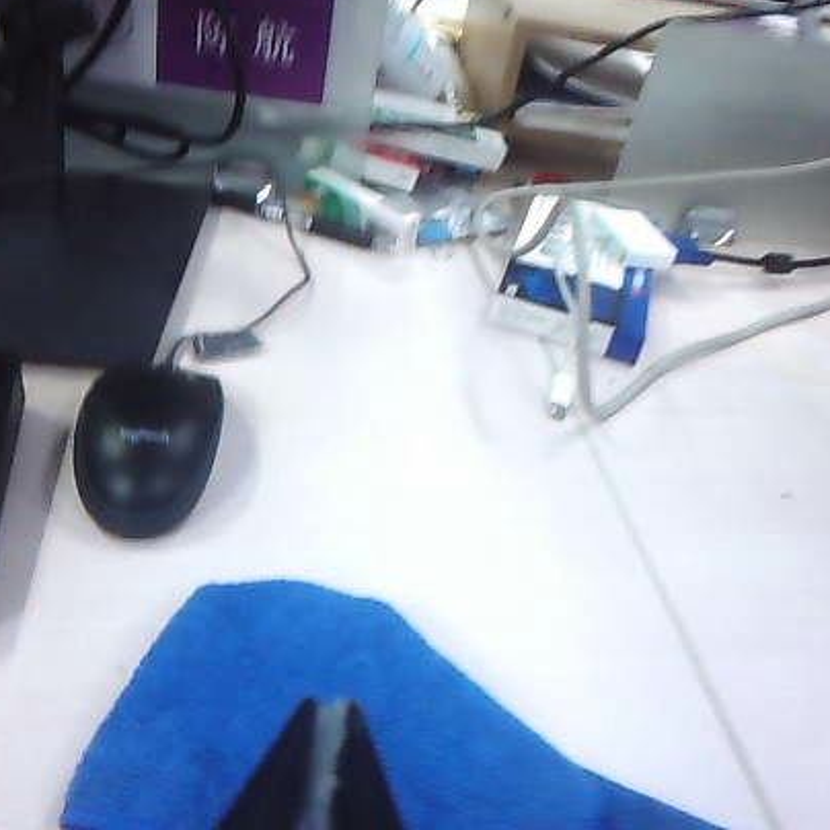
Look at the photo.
Q1. Tell me whether the black mouse is left or right of the end effector.
A1. left

Q2. Teleop check — nudging the hand 0.4 m forward, would it still be short of the black mouse?
A2. no

